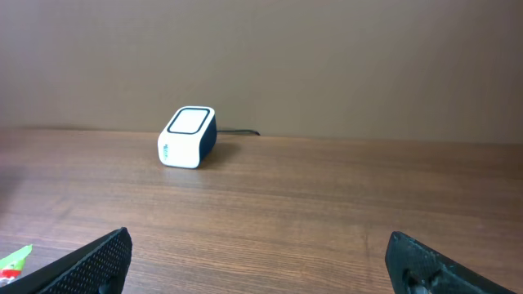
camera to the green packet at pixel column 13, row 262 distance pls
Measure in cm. 28.2
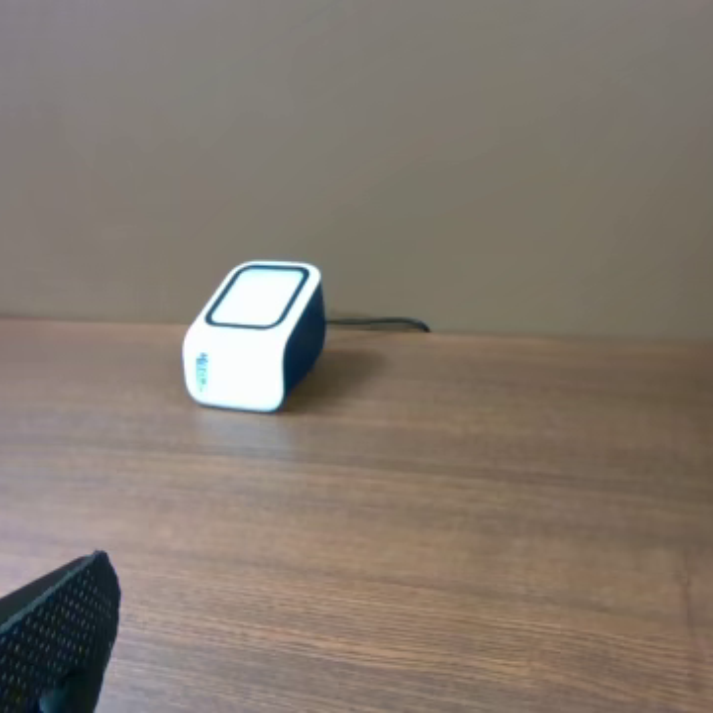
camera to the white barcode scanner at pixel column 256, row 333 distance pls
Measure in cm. 50.1
